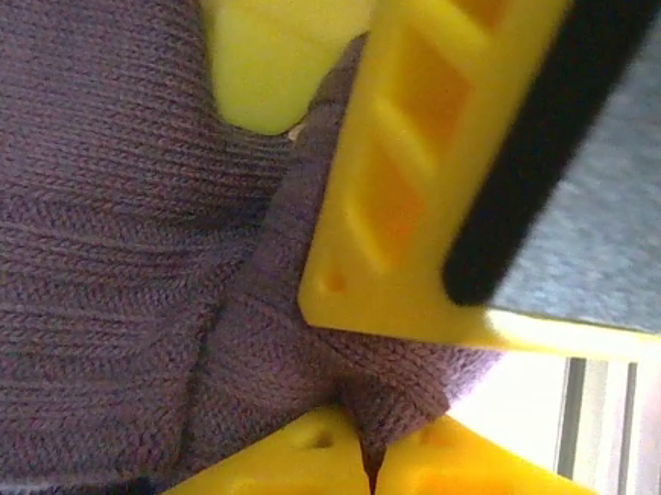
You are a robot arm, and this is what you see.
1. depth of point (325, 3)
9.6 centimeters
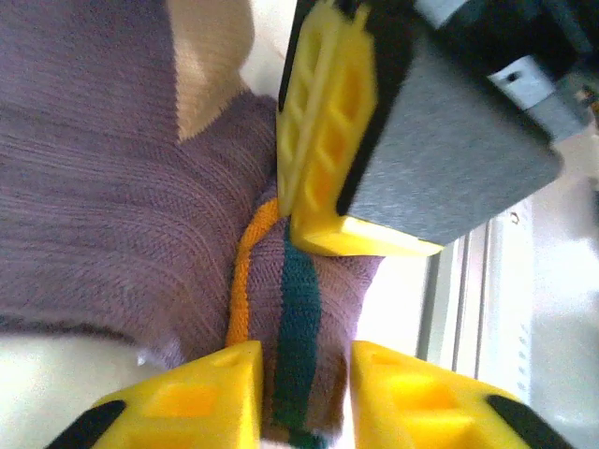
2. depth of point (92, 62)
9.4 centimeters
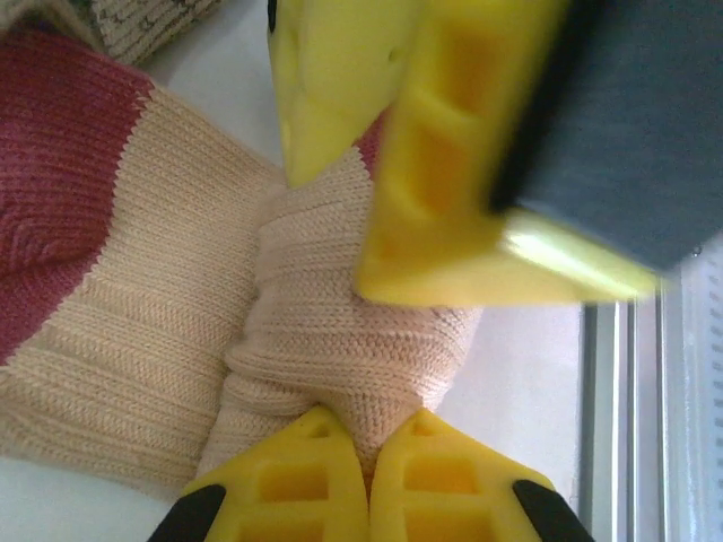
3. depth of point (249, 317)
9.4 centimeters
